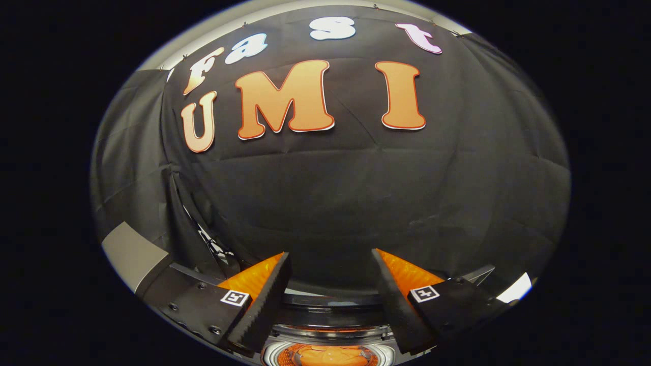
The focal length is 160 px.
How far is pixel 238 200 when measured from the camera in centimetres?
68.8

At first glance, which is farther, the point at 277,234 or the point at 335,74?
the point at 277,234

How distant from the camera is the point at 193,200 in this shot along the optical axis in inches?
28.95

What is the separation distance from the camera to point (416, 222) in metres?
0.622

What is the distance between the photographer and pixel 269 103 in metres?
0.500

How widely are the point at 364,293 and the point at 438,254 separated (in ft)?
1.824

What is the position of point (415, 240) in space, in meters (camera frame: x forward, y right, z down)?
(0.655, 0.403, 0.294)

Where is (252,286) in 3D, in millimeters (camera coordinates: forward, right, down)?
(79, -52, 77)

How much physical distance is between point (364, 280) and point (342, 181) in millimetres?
695

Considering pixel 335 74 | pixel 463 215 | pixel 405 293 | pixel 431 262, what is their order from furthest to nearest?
pixel 431 262
pixel 463 215
pixel 335 74
pixel 405 293

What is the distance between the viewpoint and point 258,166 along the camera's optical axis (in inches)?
23.67

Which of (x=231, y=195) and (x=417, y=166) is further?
(x=231, y=195)

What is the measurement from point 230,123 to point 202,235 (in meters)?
0.801

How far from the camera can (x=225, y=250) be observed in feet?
3.075

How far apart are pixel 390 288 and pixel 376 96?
1.981 feet

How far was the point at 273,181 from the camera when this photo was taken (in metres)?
0.617

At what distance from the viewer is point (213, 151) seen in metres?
0.592
